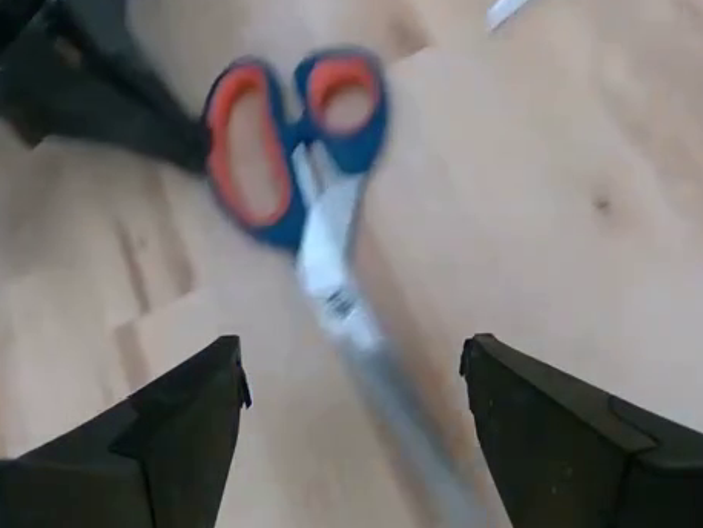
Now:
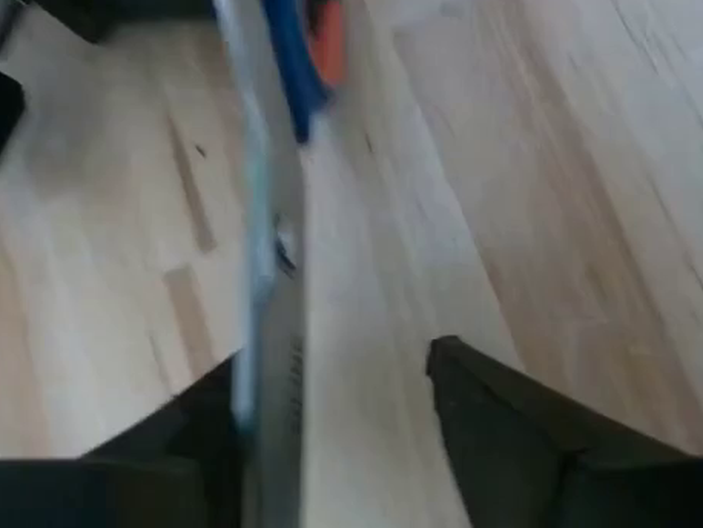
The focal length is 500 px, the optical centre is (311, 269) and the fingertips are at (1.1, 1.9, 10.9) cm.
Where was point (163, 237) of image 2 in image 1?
[110, 300]
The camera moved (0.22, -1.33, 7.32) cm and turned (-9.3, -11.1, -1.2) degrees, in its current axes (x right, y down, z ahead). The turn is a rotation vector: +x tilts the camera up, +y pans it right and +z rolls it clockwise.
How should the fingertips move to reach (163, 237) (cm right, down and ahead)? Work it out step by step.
In image 1: (110, 300)
Lens distortion: small
Corrected for the turn = (110, 300) rotated by (9.3, 11.1, 1.2) degrees = (216, 216)
Shift in x = 216 − 163 = 53 px
Pixels from centre = 216 − 311 = -95 px
Depth = (focal length × move right − pixels from centre × move ahead) ÷ shift = (500 × 0.22 − (-95) × 7.32) ÷ 53 = (110 − (-695.4)) ÷ 53 = 805.4 ÷ 53 = 15.2 cm
Right of the camera = (x − centre x) × depth ÷ focal length = (163 − 311) × 15.2 ÷ 500 = -4.5 cm
Down from the camera = (y − centre y) × depth ÷ focal length = (237 − 269) × 15.2 ÷ 500 = -1.0 cm
From the fingertips = (right, down, depth) − fingertips = (-4.5, -1.0, 15.2) − (1.1, 1.9, 10.9) = (-5.6, -2.9, 4.3) cm
Between the fingers? no
